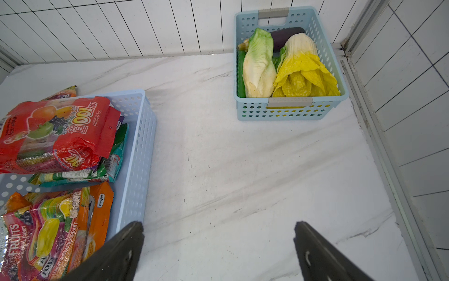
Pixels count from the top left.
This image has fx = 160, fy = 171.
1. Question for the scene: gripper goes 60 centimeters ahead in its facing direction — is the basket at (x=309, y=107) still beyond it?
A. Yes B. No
B. No
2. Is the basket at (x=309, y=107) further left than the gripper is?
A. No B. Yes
A. No
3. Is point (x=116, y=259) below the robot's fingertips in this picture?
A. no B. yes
B. yes
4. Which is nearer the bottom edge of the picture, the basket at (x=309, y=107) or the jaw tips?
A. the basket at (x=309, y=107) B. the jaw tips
B. the jaw tips
